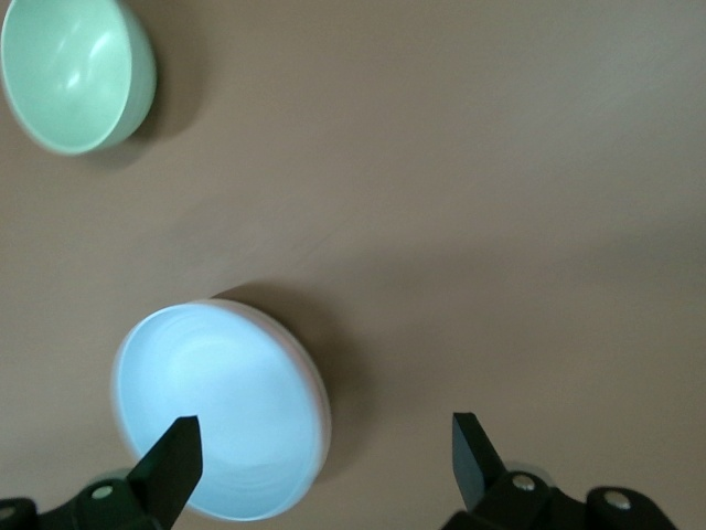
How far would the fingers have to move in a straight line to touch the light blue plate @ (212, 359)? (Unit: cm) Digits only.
22.4
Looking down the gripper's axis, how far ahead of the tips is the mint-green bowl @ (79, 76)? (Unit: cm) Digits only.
22.8
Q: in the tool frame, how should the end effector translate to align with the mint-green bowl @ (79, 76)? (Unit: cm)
left: 22.5; up: 19.9
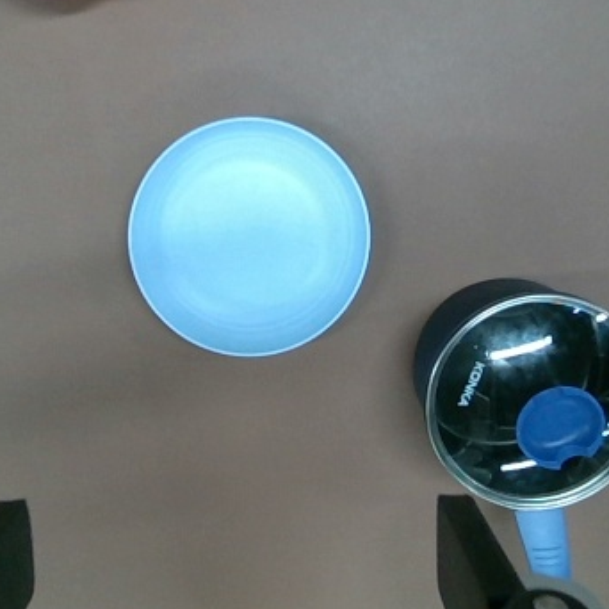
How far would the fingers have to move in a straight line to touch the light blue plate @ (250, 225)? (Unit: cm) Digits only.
43.1
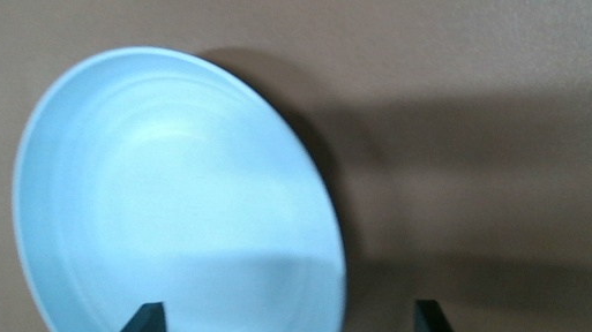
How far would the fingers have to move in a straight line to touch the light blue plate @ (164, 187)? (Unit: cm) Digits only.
11.2
